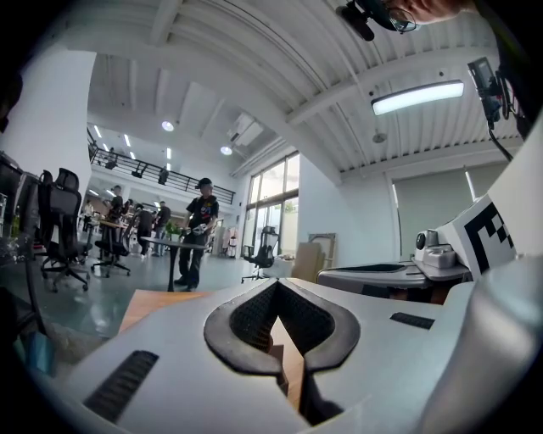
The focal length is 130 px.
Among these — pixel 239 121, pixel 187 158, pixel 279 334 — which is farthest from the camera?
pixel 187 158

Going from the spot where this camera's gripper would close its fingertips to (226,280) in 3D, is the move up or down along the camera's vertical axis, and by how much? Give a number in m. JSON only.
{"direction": "down", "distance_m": 1.298}

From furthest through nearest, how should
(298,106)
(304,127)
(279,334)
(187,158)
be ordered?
(187,158) → (304,127) → (298,106) → (279,334)

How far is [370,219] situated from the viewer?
2278mm

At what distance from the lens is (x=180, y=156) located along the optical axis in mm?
5051

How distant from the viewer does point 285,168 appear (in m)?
4.979

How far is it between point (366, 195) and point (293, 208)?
7.588ft

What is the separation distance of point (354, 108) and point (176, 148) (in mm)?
6941

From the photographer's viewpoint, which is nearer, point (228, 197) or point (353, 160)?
point (353, 160)

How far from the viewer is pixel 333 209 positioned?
292.0 cm

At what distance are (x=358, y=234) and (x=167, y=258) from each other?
5.064 m

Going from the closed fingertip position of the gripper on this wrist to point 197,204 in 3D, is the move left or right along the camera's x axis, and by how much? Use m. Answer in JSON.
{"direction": "left", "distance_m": 1.254}

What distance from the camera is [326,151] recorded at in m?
2.211

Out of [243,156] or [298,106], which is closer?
[298,106]

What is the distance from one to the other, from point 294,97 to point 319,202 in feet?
8.090

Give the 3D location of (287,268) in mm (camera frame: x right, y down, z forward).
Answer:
(317, 1237, 2899)

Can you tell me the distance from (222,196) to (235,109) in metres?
4.114

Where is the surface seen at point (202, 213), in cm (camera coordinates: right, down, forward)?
(-111.7, -4.6, 185.8)

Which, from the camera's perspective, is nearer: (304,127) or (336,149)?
(304,127)

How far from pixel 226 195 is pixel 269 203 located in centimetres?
283.4

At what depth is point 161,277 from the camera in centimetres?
175.9

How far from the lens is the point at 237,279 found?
2635 millimetres

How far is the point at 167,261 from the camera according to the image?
285.1 cm

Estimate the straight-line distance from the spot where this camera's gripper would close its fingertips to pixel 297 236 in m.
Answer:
3.518

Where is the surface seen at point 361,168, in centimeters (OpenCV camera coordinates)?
(195.1, -107.6, 245.5)

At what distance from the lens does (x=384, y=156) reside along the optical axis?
6.480 ft

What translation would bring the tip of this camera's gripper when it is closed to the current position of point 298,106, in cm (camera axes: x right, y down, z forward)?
(32.4, -154.9, 130.4)
